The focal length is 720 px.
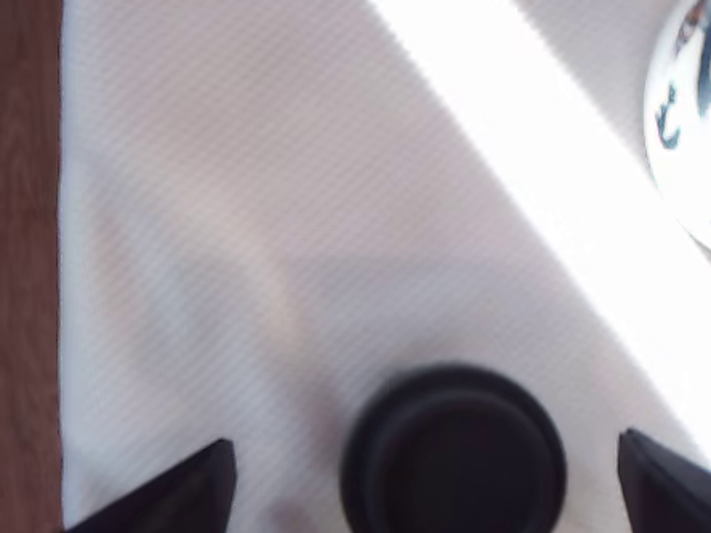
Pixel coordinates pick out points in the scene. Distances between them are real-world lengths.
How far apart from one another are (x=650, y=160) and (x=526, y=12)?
0.131ft

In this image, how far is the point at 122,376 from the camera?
14.6 cm

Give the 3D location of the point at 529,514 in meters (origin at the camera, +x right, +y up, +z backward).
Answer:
(0.029, -0.041, -0.117)

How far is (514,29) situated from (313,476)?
10.0 cm

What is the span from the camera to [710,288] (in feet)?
0.497

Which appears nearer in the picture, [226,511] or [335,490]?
[226,511]

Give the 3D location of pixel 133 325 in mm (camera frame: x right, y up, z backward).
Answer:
(-44, -12, -146)

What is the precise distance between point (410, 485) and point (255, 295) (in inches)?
2.02

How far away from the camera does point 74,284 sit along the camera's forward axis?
0.476ft

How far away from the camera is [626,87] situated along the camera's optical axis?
147mm

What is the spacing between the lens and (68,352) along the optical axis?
0.480 feet

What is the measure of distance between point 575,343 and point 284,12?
0.089 metres

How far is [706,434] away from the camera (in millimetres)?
154

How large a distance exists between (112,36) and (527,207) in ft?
0.286

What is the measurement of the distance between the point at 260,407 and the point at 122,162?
0.055 metres

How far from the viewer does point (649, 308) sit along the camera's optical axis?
0.151m

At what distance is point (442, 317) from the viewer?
0.488ft

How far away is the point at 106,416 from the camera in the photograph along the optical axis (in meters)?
0.147

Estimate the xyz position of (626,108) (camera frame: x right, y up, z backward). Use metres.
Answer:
(0.056, 0.033, -0.148)
